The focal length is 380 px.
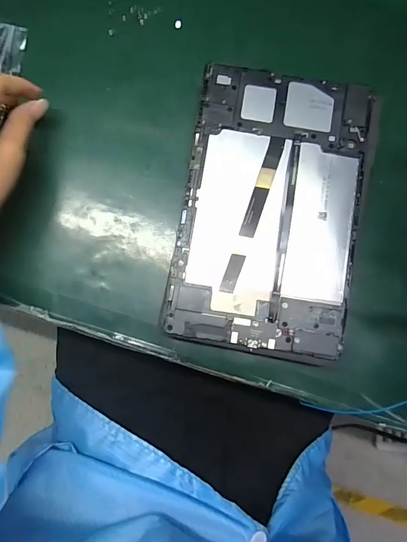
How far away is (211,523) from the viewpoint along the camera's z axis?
36.1 cm

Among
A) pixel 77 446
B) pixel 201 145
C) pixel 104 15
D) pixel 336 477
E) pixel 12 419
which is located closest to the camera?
pixel 201 145

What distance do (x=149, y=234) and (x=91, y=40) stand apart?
195mm

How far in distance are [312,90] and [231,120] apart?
3.11 inches

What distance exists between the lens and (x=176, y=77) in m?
0.365

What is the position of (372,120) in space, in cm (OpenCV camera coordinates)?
(15.0, -13.4, 33.7)

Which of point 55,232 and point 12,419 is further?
point 12,419

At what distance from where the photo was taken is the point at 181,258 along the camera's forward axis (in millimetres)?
322

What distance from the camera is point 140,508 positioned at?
38.9 cm

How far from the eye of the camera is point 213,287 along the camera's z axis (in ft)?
1.050

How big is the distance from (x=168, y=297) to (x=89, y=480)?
252mm

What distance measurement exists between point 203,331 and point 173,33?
288 mm

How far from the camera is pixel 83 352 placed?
48.9 centimetres

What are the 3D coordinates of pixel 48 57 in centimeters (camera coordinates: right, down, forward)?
(-14.5, -20.0, 35.5)

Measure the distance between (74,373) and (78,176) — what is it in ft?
0.878

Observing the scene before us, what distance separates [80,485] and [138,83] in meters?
0.427

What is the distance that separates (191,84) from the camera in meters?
0.365

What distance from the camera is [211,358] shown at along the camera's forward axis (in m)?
0.342

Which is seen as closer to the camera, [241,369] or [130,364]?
[241,369]

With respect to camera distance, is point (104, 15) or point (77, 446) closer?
point (104, 15)

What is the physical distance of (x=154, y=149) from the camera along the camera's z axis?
361mm

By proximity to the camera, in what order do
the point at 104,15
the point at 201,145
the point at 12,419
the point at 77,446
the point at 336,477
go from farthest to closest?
the point at 336,477
the point at 12,419
the point at 77,446
the point at 104,15
the point at 201,145

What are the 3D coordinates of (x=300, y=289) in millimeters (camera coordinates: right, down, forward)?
(82, 16, 321)
